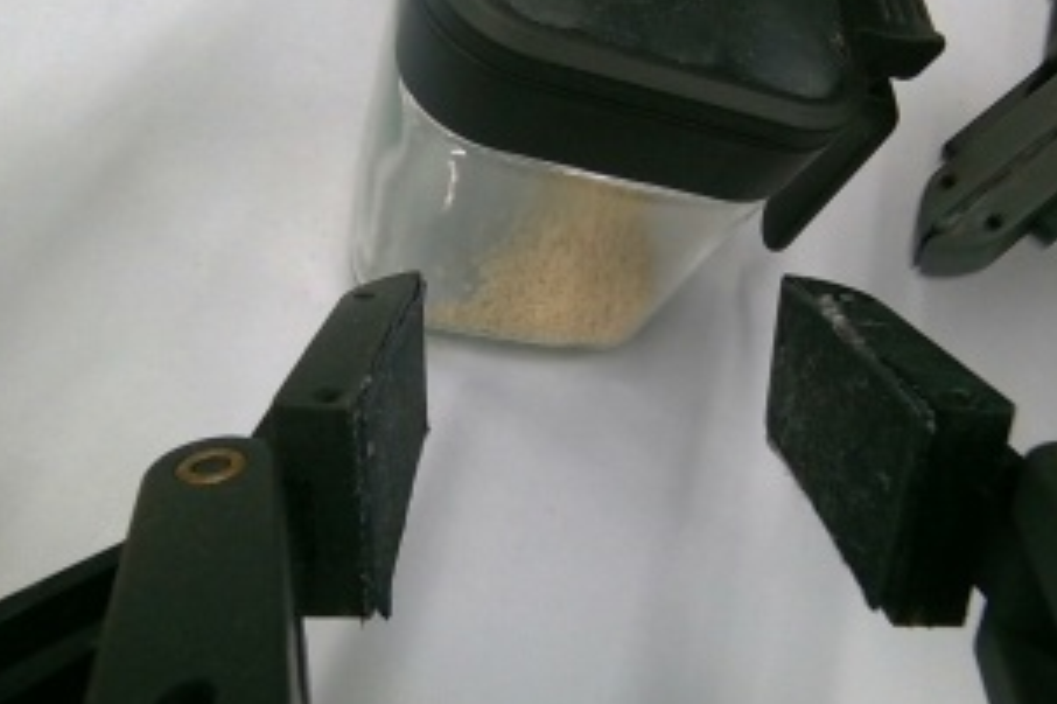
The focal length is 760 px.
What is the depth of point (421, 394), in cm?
10.9
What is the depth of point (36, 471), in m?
0.14
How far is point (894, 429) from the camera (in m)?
0.08
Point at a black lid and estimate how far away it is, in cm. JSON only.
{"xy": [624, 40], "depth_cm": 10.7}
